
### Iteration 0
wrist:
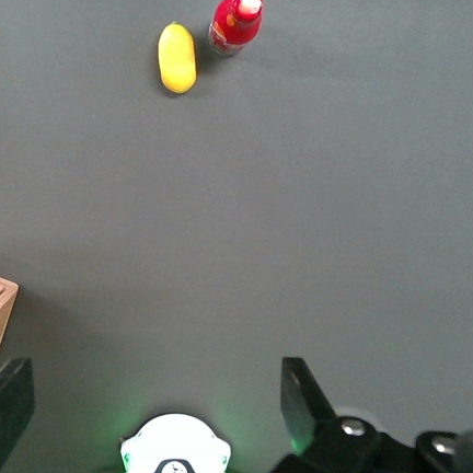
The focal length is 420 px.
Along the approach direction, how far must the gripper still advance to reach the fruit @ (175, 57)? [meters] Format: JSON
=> {"estimate_m": 0.39}

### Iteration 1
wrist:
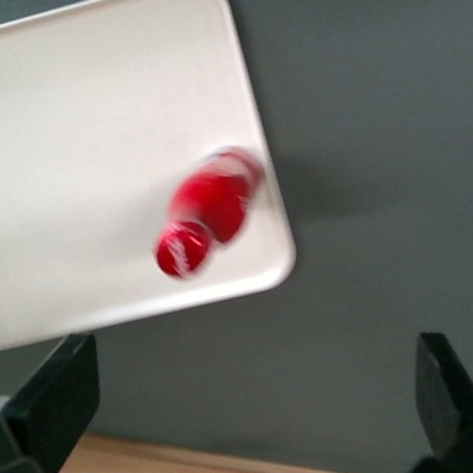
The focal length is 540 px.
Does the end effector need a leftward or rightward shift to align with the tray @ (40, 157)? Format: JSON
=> {"estimate": "left"}
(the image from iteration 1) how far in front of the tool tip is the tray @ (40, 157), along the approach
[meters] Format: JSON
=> {"estimate_m": 0.30}
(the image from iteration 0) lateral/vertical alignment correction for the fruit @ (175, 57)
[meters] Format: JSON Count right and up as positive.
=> {"right_m": 0.00, "up_m": 0.20}
